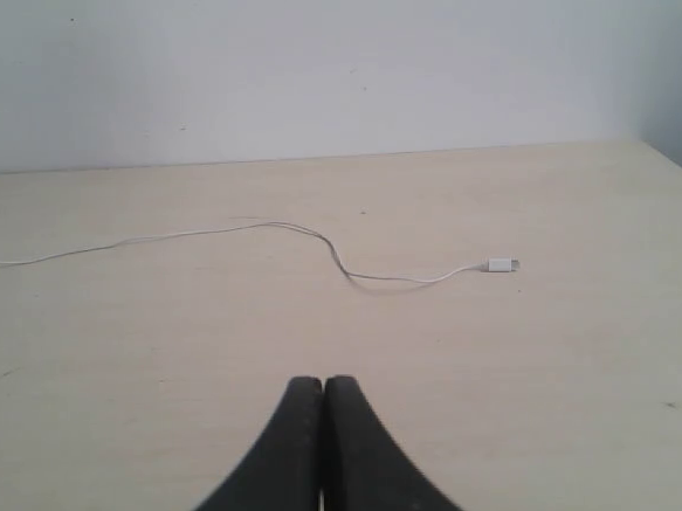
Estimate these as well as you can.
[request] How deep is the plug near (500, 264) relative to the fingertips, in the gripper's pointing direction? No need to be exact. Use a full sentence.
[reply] In the pointing direction, the distance still to close between the jaws and the plug near (500, 264) is 36 centimeters.
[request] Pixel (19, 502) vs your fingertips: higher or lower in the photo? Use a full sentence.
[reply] In the photo, pixel (19, 502) appears lower than the fingertips.
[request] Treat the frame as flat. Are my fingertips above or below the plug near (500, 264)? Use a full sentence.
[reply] The fingertips appear below the plug near (500, 264) in the frame.
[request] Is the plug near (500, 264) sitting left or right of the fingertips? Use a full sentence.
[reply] To center on the plug near (500, 264), the arm must translate right.
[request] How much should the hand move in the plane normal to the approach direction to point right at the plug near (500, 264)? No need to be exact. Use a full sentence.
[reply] The sideways and vertical offset from the gripper's axis to the plug near (500, 264) is 16 centimeters to the right and 10 centimeters down.
